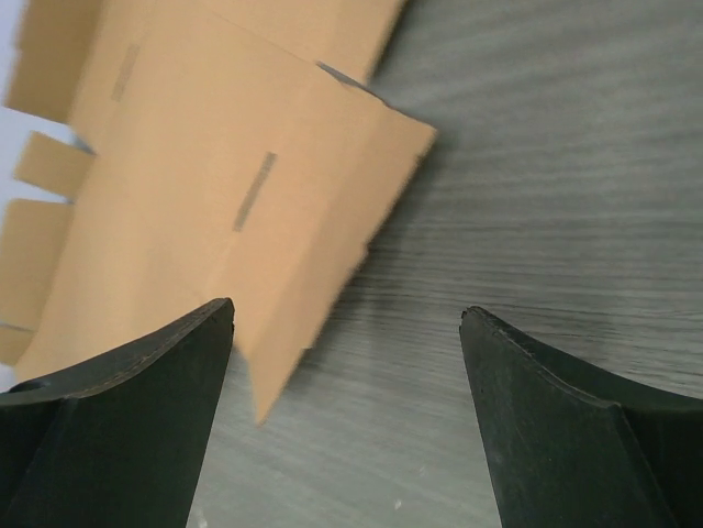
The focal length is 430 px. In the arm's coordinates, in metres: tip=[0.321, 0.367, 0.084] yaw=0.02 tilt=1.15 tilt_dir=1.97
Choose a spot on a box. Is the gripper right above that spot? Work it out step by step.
Box: pixel (243, 178)
Where the gripper would land: (439, 318)
Gap right in the image ≈ -0.144 m
Gap up in the image ≈ 0.097 m
Image right, in the arm's axes = (cos(yaw), sin(yaw)) = (cos(0.02), sin(0.02)) = (1.000, 0.020)
Image up, in the arm's axes = (-sin(yaw), cos(yaw)) = (-0.020, 1.000)
Move = gap right × image right + gap up × image up = -0.144 × (1.000, 0.020) + 0.097 × (-0.020, 1.000) = (-0.146, 0.094) m
Goal = tip + move = (0.321, 0.367) + (-0.146, 0.094) = (0.175, 0.461) m
Distance to move = √((-0.146)² + 0.094²) = 0.174 m
Lined up (within 0.02 m)? 0.174 ≥ 0.02, so no
